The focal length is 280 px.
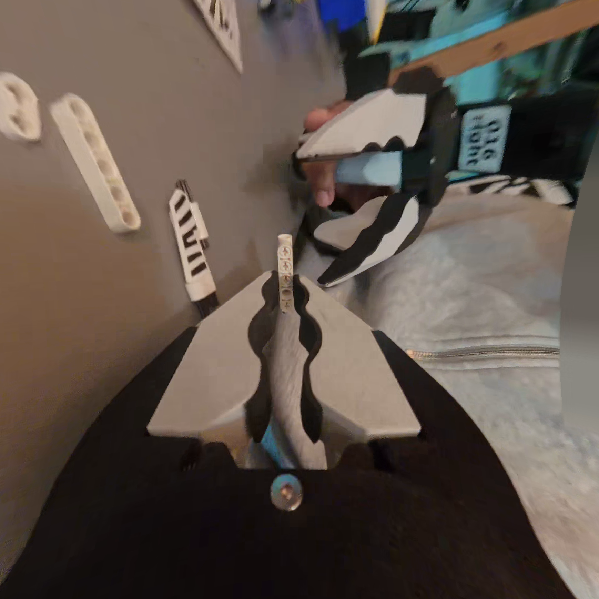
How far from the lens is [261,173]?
0.207 meters

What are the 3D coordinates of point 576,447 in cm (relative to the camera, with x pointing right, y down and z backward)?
(17.3, 9.3, -17.9)

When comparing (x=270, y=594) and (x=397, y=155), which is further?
(x=397, y=155)

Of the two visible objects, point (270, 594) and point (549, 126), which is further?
point (549, 126)

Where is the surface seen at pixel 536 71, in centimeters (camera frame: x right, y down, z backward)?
(316.7, -304.9, -387.9)

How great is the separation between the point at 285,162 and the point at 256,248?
115 mm

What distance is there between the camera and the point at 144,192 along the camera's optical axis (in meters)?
0.108

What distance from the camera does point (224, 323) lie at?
9.7 cm

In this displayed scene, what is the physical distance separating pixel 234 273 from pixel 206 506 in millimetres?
128

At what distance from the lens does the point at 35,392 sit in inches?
2.78

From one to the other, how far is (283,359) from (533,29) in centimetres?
317.4

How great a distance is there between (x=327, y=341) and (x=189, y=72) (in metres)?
0.153

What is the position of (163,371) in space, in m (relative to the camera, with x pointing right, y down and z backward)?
(-0.039, 0.020, -0.078)

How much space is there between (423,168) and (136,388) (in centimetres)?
20.8

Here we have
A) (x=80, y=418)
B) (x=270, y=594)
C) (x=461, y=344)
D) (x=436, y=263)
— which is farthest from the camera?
(x=436, y=263)

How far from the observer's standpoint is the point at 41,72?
7.9 cm

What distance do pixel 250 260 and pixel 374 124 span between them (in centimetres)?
10.0

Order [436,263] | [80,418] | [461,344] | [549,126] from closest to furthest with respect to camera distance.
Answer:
[80,418] → [549,126] → [461,344] → [436,263]

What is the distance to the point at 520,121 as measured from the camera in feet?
0.588

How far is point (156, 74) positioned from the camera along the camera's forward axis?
12.1 centimetres

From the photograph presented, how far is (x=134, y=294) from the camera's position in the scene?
0.329ft

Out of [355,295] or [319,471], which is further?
[355,295]

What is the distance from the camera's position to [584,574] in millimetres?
148
